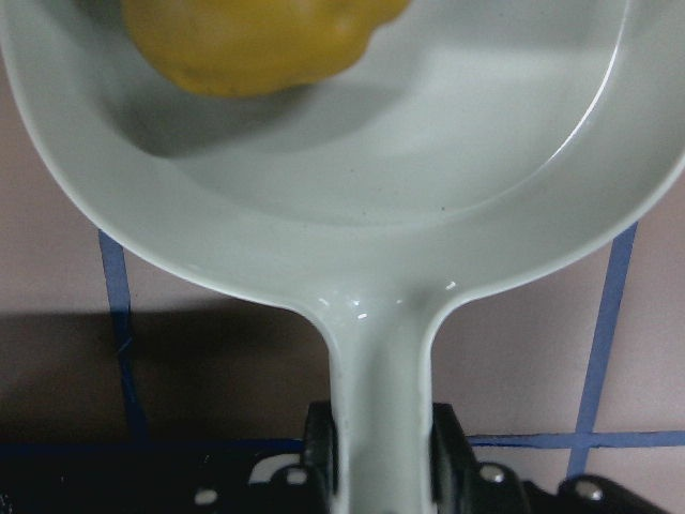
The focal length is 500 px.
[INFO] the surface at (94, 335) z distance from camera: 0.24 metres
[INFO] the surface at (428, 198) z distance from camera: 0.19 metres
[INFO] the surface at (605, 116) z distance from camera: 0.17 metres
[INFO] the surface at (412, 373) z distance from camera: 0.14 metres
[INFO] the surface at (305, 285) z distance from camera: 0.16 metres
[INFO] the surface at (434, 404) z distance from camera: 0.15 metres
